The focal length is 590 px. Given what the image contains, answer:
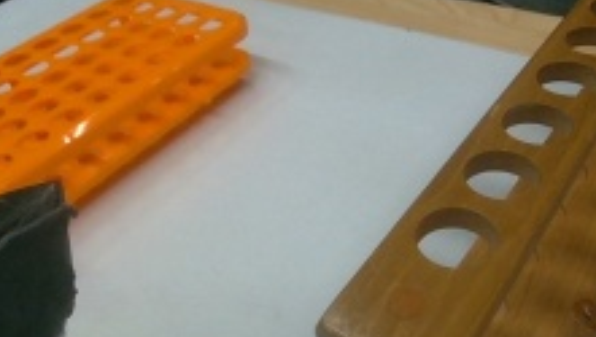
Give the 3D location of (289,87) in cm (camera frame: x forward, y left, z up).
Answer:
(39.4, 0.6, 5.4)

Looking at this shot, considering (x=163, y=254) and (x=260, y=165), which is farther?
(x=260, y=165)

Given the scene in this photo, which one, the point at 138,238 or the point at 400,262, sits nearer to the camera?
the point at 400,262

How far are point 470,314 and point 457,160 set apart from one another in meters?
0.058

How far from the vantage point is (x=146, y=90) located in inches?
12.86

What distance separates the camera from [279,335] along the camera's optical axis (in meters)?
0.248

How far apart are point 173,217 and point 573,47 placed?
0.206 m

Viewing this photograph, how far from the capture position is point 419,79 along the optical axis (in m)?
0.381

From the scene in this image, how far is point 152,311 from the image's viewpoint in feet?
0.869

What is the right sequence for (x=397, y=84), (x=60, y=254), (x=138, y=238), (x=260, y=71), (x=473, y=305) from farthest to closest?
(x=260, y=71), (x=397, y=84), (x=138, y=238), (x=473, y=305), (x=60, y=254)

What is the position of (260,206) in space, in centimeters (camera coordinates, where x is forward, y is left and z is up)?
(30.9, 2.0, -2.0)

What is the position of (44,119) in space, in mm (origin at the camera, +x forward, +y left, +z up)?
(311, 136, 26)

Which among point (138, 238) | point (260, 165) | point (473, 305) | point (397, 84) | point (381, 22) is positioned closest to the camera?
point (473, 305)

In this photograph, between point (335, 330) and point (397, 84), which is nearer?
point (335, 330)

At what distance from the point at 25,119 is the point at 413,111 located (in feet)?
0.726

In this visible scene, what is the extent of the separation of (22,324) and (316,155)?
26.9cm

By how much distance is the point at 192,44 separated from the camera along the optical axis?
36.8 cm

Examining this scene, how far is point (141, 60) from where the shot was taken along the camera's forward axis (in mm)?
349

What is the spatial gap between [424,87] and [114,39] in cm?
20.1

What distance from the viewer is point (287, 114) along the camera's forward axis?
0.369 meters

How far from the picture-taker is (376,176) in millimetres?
315

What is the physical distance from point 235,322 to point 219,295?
0.69 inches

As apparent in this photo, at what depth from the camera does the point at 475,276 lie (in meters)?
0.154
